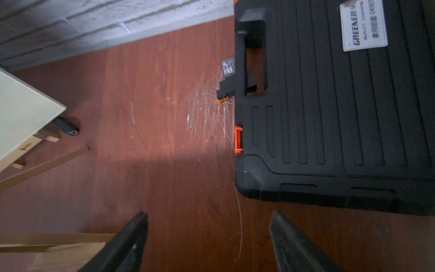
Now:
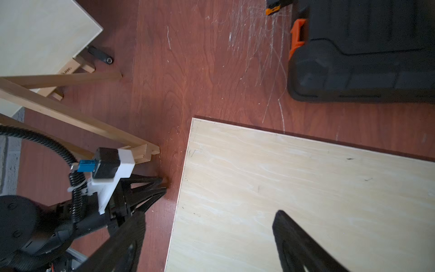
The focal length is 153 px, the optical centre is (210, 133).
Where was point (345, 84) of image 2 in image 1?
[279, 196]
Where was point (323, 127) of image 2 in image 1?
hidden
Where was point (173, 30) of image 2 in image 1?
[136, 107]
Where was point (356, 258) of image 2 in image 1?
out of view
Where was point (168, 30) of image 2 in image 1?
[132, 107]
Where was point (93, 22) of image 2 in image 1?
[54, 103]
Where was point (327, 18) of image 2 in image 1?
[258, 135]
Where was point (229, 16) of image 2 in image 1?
[186, 99]
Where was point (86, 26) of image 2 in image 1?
[47, 107]
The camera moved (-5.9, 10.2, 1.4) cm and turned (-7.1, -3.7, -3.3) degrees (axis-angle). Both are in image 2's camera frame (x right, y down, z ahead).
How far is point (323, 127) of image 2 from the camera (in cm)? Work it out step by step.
Match in image 1: hidden, so can't triangulate
Estimated depth ≈ 23.1 cm
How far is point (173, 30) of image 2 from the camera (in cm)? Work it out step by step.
Match in image 1: (136, 107)
Lens distortion: small, but non-square pixels can throw off triangulation
Estimated depth ≈ 33.4 cm
